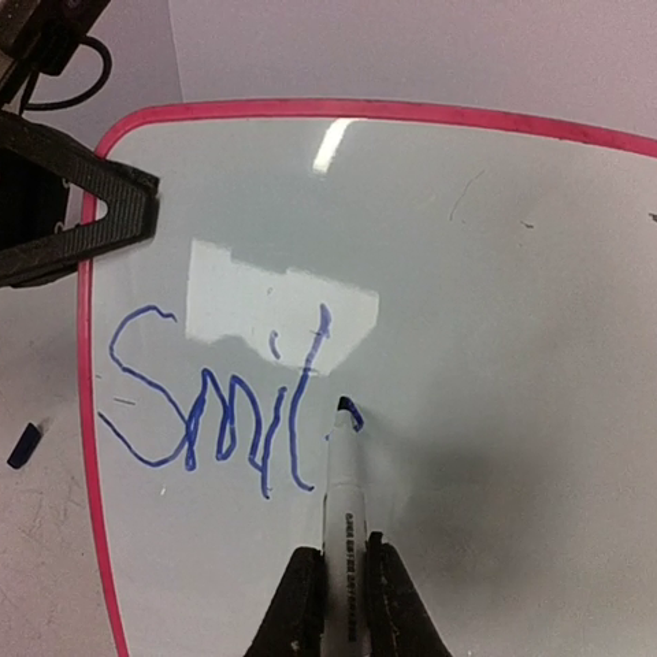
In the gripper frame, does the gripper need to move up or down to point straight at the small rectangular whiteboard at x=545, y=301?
up
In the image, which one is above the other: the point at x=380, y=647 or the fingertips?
the fingertips
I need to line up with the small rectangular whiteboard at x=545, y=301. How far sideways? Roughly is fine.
right: 0.06 meters
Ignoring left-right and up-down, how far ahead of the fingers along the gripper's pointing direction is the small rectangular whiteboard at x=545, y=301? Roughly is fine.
0.06 meters
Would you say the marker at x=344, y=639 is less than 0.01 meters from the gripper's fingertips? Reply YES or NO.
NO
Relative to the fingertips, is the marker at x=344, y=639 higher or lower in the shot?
lower
